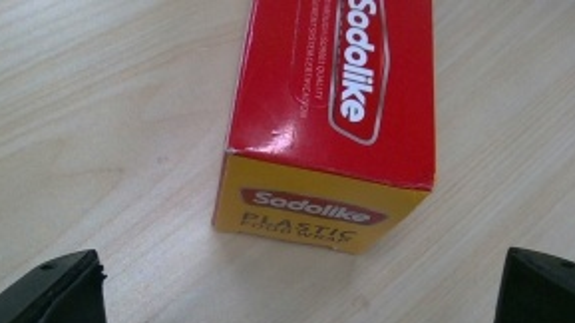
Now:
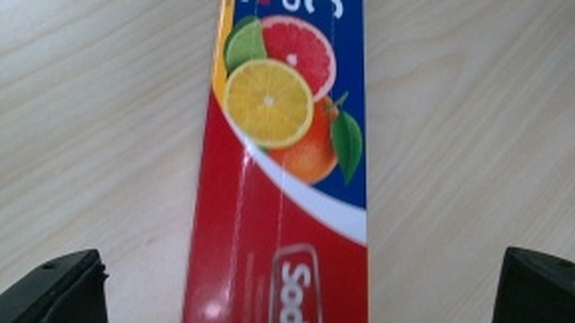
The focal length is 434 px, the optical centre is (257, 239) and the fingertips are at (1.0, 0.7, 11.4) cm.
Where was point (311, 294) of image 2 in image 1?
[376, 22]
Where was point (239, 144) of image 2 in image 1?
out of view
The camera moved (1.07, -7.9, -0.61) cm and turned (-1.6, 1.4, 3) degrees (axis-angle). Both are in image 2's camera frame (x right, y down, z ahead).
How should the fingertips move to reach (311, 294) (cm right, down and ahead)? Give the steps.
Same point in image 1: (376, 22)
Lens distortion: small
Corrected for the turn = (376, 22) rotated by (1.6, -1.4, -3) degrees = (354, 2)
Shift in y = 2 − 294 = -292 px
Pixels from centre = 2 − 239 = -237 px
Depth = (focal length × move down − pixels from centre × move ahead) / shift = (434 × (-7.9) − (-237) × (-0.61)) / (-292) = (-3428.6 − 144.57) / (-292) = -3573.17 / (-292) = 12.2 cm
Right of the camera = (x − centre x) × depth / focal length = (311 − 257) × 12.2 / 434 = 1.5 cm
Down from the camera = (y − centre y) × depth / focal length = (294 − 239) × 12.2 / 434 = 1.5 cm
Offset = (right, down, depth) − fingertips = (1.5, 1.5, 12.2) − (1.0, 0.7, 11.4) = (0.5, 0.8, 0.8) cm
If I closed now, would that point be between the fingertips? maybe
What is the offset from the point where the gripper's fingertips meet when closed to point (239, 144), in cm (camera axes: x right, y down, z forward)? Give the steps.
Same point in image 1: out of view, so can't triangulate
Depth by eye ≈ 13.2 cm
Right of the camera = (x − centre x) × depth / focal length = (239 − 257) × 13.2 / 434 = -0.5 cm
Down from the camera = (y − centre y) × depth / focal length = (144 − 239) × 13.2 / 434 = -2.9 cm
Offset = (right, down, depth) − fingertips = (-0.5, -2.9, 13.2) − (1.0, 0.7, 11.4) = (-1.5, -3.6, 1.8) cm
If I closed now, would that point be between the fingertips? no
